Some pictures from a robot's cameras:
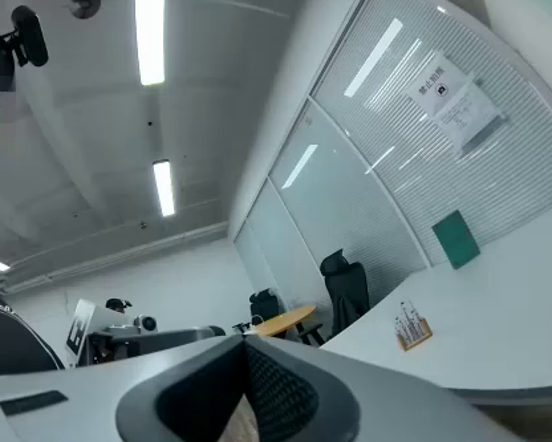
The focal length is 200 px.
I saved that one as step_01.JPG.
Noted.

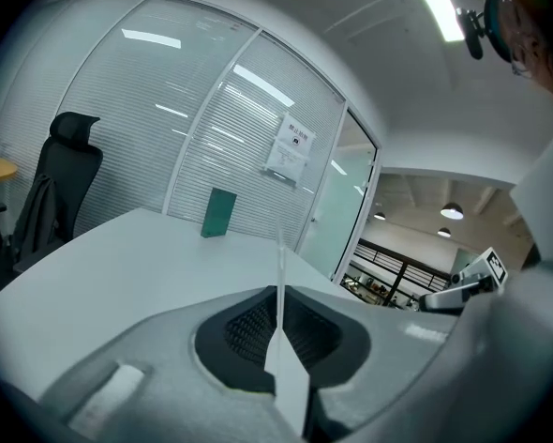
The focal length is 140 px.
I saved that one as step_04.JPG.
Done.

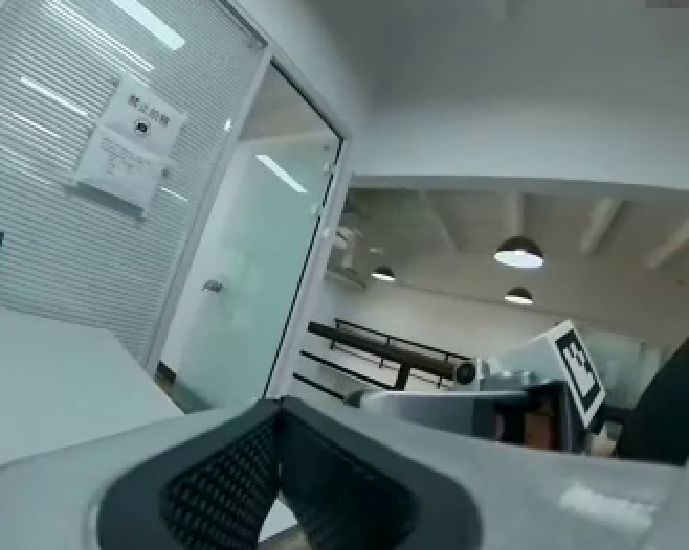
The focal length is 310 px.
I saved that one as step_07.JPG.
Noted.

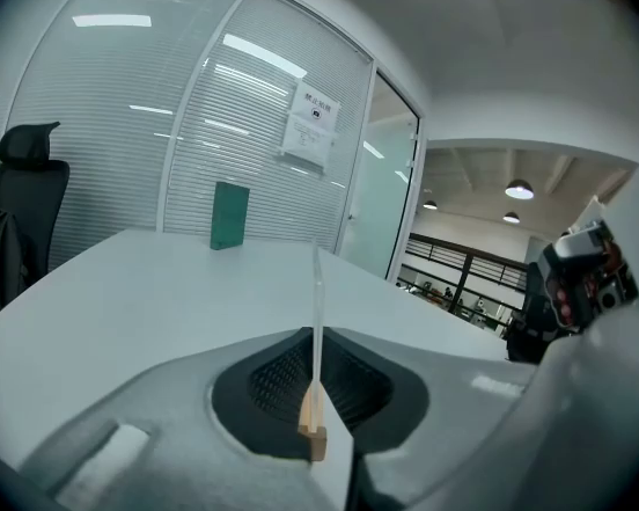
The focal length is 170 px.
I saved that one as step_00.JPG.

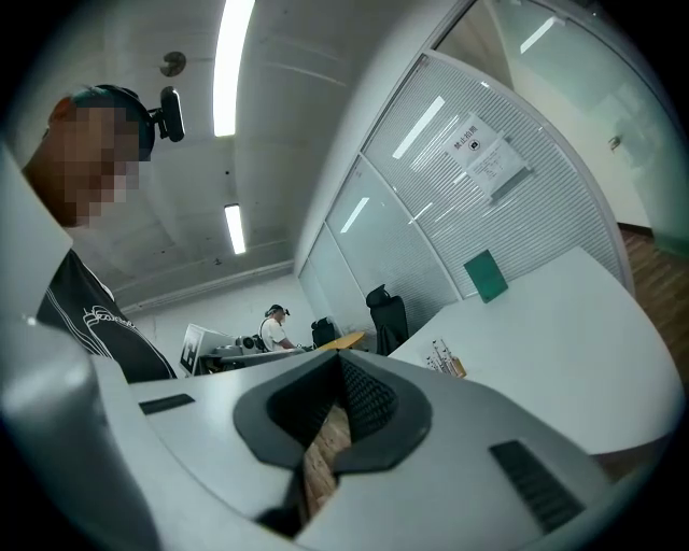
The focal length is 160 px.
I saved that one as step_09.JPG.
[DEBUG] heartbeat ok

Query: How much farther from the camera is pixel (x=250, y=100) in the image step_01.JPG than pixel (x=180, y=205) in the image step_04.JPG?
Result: 1.72 m
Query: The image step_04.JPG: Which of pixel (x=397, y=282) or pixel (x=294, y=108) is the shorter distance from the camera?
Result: pixel (x=294, y=108)
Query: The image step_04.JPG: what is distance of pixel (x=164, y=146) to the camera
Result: 0.66 m
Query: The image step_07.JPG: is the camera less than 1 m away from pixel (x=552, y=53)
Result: no
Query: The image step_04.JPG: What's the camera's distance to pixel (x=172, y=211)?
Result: 0.77 m
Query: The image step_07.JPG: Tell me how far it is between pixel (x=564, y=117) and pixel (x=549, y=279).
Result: 4.91 m
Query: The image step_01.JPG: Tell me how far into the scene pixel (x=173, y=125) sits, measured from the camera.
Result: 2.69 m
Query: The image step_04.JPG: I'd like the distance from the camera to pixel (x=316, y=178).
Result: 1.23 m
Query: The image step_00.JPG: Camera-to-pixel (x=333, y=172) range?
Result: 1.09 m
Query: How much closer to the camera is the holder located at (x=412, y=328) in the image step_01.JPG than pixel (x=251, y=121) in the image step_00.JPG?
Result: 0.21 m
